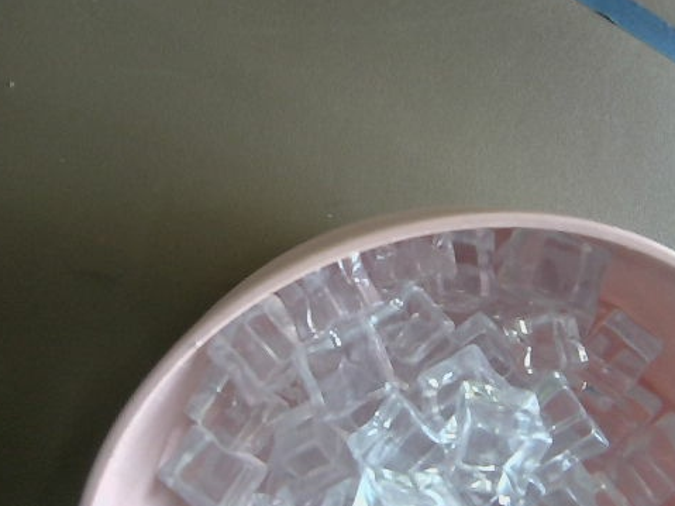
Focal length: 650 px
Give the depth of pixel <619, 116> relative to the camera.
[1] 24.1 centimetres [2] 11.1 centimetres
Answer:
[1] 24.1 centimetres
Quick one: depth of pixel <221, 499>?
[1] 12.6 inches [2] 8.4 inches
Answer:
[2] 8.4 inches
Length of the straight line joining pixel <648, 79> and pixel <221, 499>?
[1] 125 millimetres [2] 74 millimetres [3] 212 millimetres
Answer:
[3] 212 millimetres
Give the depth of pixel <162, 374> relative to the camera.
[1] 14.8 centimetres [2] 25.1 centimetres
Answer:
[1] 14.8 centimetres
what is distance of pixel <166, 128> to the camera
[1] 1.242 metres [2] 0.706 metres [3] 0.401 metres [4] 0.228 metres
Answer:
[4] 0.228 metres
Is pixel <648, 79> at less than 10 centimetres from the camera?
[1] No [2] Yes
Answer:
[1] No
